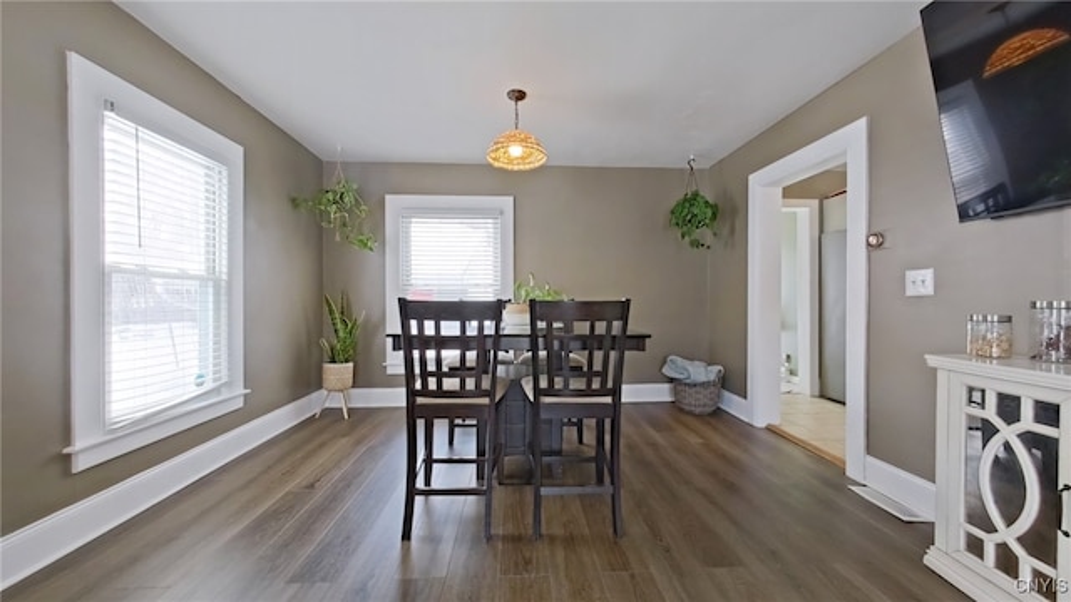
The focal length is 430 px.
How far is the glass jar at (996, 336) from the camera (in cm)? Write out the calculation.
Edge pixels: (996, 314), (996, 358)
Physical span ≈ 17.4 cm
Span in the image = 358 - 314 = 44 px
Distance from the camera = focal length * physical span / span in the image = 430 * 17.4 / 44 = 170.0 cm
